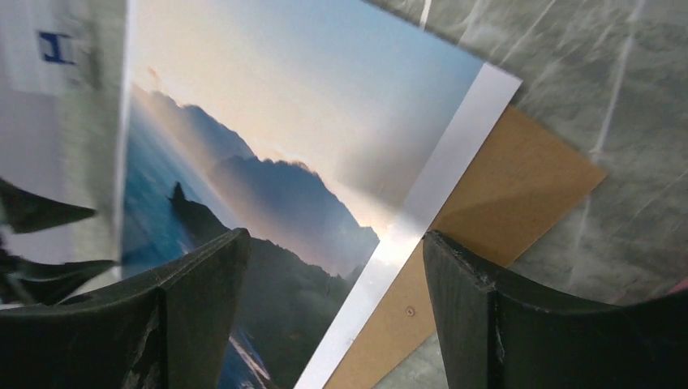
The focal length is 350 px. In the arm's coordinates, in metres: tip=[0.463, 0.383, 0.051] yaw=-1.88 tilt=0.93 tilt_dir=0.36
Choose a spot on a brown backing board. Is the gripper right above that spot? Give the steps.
Brown backing board: pixel (529, 177)
Going straight down, the gripper lands at: (381, 221)
Error right in the image: about 0.065 m
Error up in the image: about 0.028 m
Image right, in the arm's axes = (cos(yaw), sin(yaw)) = (cos(-1.88), sin(-1.88)) = (-0.304, -0.953)
Image up, in the arm's axes = (-sin(yaw), cos(yaw)) = (0.953, -0.304)
Move = error right * image right + error up * image up = 0.065 * (-0.304, -0.953) + 0.028 * (0.953, -0.304) = (0.007, -0.070) m
New position = tip + move = (0.463, 0.383) + (0.007, -0.070) = (0.470, 0.313) m
Length of the move = sqrt(0.007^2 + (-0.070)^2) = 0.070 m
Lined up (within 0.02 m)? 0.070 >= 0.02, so no
